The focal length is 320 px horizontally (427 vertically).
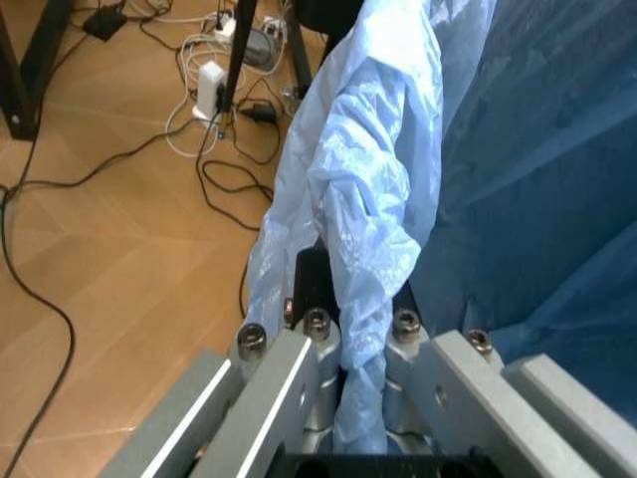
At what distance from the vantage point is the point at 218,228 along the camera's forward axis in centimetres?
101.0

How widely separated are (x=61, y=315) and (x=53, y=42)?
768mm

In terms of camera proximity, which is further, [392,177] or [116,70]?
[116,70]

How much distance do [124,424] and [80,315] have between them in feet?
0.775

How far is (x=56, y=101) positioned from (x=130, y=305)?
2.105ft

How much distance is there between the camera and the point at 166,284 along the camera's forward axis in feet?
2.864

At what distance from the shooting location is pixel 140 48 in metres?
1.298

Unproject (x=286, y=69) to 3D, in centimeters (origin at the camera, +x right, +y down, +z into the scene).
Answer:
(-15.0, -62.7, 155.2)

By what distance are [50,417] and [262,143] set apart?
886mm

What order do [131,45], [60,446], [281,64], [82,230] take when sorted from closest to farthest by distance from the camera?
[60,446]
[82,230]
[131,45]
[281,64]

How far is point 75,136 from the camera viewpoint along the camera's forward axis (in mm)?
1000

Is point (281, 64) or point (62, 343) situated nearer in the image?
point (62, 343)

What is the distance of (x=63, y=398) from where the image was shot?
2.237ft

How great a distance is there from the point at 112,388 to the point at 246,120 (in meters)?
0.858

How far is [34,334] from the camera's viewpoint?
0.720 metres

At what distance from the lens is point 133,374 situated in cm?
74.6

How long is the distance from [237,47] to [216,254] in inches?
18.64

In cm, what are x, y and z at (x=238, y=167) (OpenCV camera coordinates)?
(-28.3, -20.2, 115.7)

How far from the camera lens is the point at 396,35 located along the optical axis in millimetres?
111

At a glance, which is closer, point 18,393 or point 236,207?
point 18,393

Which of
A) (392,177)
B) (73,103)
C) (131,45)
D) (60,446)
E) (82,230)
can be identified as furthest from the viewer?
(131,45)

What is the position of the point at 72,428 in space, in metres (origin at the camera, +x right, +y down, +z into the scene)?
(-0.506, 0.287, 0.662)

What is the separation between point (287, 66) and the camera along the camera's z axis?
155.8 centimetres
